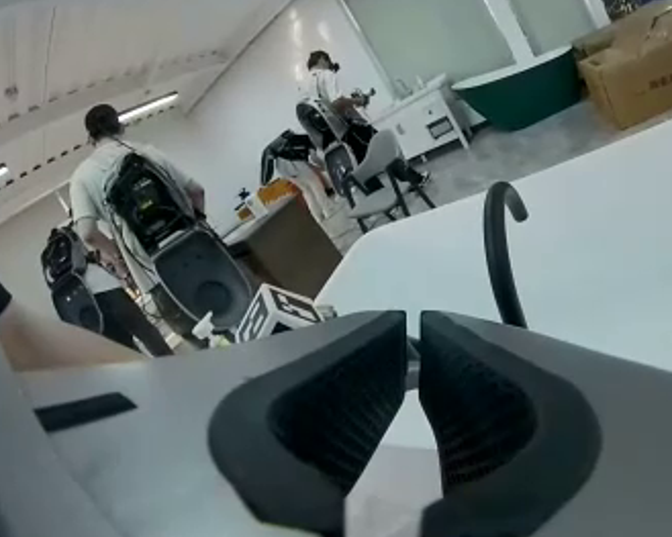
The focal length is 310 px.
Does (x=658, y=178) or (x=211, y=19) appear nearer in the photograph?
(x=658, y=178)

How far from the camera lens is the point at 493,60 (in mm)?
2634

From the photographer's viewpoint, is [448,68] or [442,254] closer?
[442,254]

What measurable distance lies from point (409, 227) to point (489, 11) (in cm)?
316.1

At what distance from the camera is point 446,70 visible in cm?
299.4

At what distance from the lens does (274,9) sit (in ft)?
10.479

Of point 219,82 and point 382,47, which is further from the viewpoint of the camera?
point 219,82

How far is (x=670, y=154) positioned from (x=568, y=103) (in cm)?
241.2

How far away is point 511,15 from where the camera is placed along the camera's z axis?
7.023 feet

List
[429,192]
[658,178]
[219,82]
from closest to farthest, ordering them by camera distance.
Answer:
[658,178] → [429,192] → [219,82]

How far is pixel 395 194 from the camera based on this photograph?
1834 millimetres

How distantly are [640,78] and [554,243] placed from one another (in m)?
1.640

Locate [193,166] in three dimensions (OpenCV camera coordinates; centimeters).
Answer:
(-278.4, -176.2, 562.6)

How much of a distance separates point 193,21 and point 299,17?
55.76 inches

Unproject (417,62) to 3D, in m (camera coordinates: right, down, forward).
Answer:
(0.937, -2.494, 3.099)

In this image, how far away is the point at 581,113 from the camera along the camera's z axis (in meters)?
1.883

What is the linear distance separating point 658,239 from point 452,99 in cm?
298.7

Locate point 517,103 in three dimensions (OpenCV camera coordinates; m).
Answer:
(1.685, -1.470, 2.242)

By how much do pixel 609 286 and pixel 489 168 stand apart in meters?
1.891

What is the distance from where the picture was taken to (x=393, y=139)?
1.847 m

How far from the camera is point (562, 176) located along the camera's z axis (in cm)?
68.3

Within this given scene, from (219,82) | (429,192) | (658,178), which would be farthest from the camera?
(219,82)

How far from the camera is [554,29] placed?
2.041 metres
